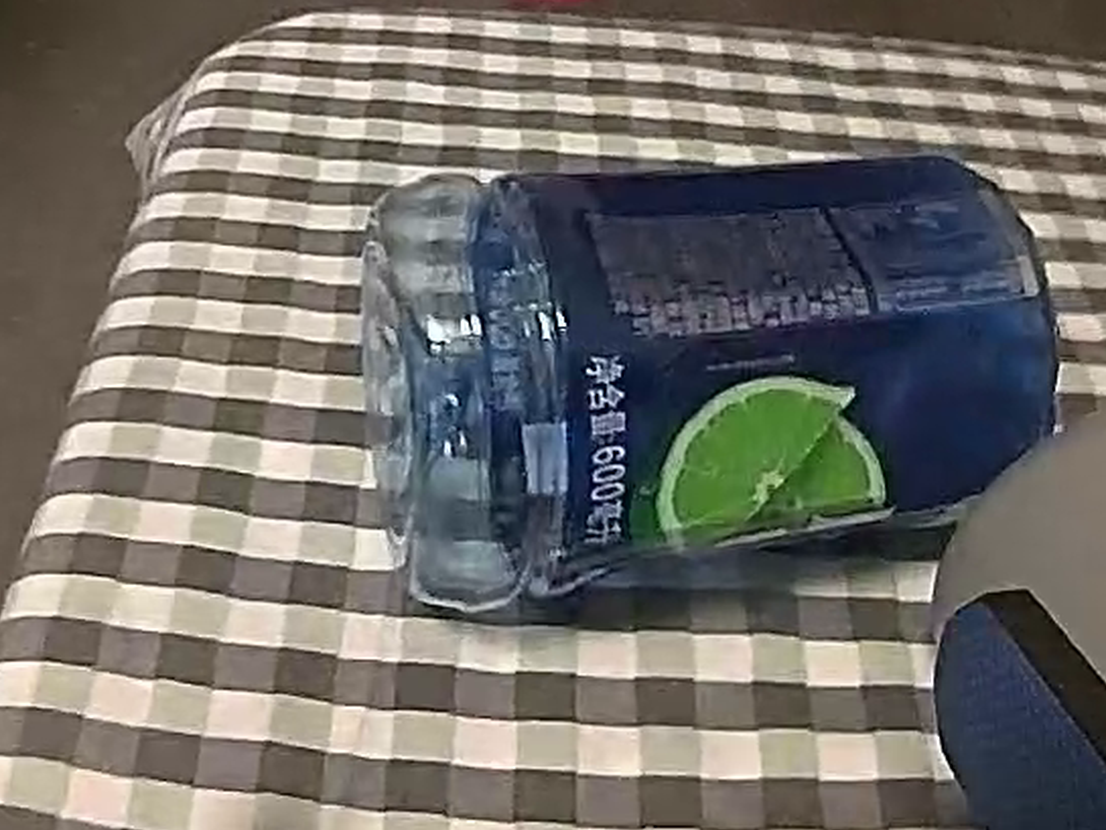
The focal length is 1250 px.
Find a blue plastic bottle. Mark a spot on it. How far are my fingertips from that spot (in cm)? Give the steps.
Where the fingertips would meet: at (418, 567), depth ≈ 13.1 cm
Blue plastic bottle: at (607, 370), depth ≈ 17.5 cm
Ahead = object depth - fingertip depth = 17.5 - 13.1 = 4.4 cm
Right of the fingertips ≈ 2.7 cm
Down from the fingertips ≈ -1.7 cm
Straight-line distance = √(ahead² + right² + down²) = √(4.4² + 2.7² + (-1.7)²) = 5.4 cm
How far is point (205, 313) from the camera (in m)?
0.268
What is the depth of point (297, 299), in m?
0.274
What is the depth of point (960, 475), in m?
0.189
